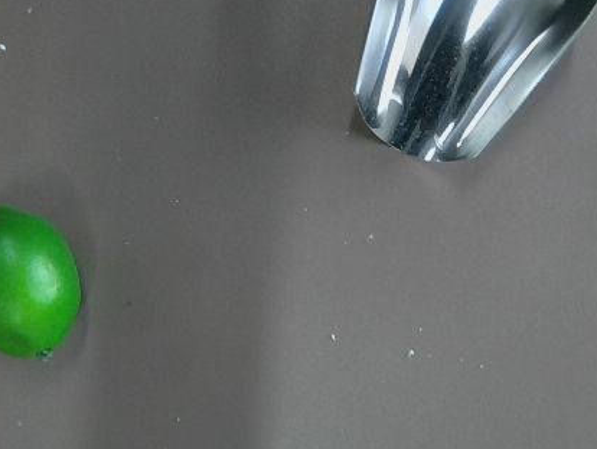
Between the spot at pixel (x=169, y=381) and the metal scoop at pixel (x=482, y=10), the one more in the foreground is the metal scoop at pixel (x=482, y=10).
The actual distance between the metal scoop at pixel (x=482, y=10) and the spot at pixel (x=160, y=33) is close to 16 cm.
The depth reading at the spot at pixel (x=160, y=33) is 34 cm.
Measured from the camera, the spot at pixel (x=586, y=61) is 33 cm away.
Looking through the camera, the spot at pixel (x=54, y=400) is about 36 cm away.
